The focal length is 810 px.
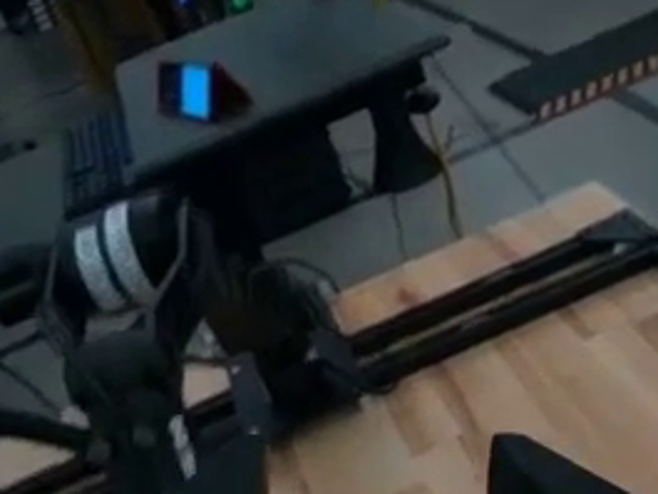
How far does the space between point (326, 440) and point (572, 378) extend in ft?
0.74

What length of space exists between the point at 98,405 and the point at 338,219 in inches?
98.87

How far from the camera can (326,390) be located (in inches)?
29.96

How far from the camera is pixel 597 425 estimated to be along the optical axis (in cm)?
64.5

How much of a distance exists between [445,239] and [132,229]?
2164 mm

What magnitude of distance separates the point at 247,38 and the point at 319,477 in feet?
3.02

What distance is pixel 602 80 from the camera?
321.8 centimetres

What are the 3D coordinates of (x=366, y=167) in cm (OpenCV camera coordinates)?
(13.9, -29.4, 311.2)

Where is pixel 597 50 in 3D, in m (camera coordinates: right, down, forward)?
(1.113, -0.807, 3.482)

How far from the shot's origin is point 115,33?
13.128ft

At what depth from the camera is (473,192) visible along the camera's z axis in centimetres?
283.5

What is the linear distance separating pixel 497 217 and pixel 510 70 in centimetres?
118.5

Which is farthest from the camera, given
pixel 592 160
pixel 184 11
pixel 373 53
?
pixel 184 11

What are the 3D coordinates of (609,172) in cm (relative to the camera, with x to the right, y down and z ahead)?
(90.1, -23.4, 265.8)

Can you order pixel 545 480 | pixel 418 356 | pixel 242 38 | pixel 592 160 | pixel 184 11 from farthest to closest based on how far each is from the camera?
pixel 184 11 → pixel 592 160 → pixel 242 38 → pixel 418 356 → pixel 545 480

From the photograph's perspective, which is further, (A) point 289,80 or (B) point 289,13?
(B) point 289,13

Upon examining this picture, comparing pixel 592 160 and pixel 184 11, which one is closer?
pixel 592 160

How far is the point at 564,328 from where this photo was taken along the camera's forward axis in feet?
2.48

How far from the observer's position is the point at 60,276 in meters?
0.44

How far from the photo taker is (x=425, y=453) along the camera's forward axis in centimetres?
67.7

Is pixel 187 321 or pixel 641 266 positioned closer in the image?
pixel 187 321

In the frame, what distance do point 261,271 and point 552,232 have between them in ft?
1.18

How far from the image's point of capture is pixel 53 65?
4.94 metres
